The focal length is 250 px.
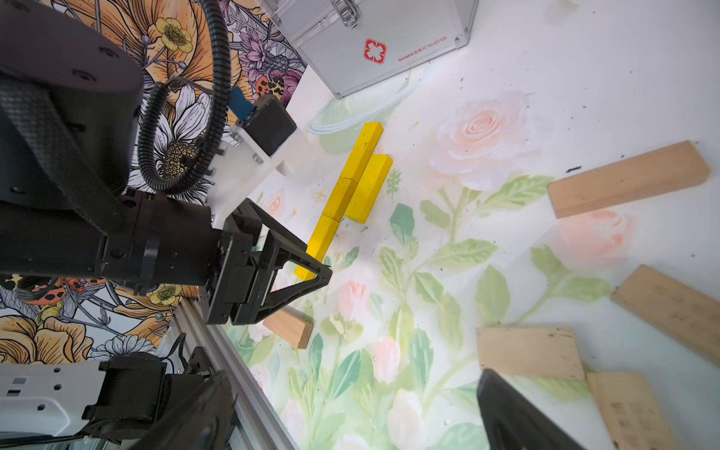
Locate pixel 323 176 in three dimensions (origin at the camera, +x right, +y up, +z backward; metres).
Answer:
(-0.050, 0.092, -0.429)

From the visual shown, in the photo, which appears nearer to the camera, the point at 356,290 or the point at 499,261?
the point at 499,261

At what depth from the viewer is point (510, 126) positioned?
0.26 m

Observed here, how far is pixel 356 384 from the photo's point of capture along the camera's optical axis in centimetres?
26.1

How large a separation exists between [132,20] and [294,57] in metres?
0.35

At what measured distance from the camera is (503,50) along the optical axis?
0.30 metres

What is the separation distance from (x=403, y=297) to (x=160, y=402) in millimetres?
343

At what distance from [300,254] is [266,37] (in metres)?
0.69

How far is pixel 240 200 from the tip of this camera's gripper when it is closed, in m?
0.14

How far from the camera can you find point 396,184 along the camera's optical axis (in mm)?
324

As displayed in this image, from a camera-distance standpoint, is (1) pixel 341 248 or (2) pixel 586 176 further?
(1) pixel 341 248

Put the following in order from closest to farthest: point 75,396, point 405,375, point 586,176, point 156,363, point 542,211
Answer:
point 586,176 < point 542,211 < point 405,375 < point 75,396 < point 156,363

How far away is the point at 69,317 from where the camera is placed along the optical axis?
0.52 meters

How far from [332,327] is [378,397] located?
0.09 metres

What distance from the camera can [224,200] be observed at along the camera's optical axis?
180 millimetres

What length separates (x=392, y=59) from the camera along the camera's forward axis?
1.304 ft

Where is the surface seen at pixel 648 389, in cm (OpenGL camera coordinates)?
(16.6, -8.0, -14.0)

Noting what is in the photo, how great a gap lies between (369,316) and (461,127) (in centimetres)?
23.0

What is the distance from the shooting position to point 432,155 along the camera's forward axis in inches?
12.09

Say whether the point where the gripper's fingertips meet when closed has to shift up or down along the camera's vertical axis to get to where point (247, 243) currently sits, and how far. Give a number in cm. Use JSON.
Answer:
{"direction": "up", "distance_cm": 4.5}

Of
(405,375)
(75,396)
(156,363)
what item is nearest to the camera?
(405,375)

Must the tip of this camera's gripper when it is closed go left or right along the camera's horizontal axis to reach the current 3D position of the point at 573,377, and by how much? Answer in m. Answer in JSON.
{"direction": "right", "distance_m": 0.136}

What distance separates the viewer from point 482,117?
283mm

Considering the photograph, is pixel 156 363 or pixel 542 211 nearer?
pixel 542 211

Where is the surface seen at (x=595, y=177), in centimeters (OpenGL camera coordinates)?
(18.0, 4.0, -18.7)

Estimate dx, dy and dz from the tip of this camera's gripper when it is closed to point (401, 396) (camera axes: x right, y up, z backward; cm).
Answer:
(4.3, -8.7, -13.6)

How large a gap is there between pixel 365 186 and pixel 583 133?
0.730 feet
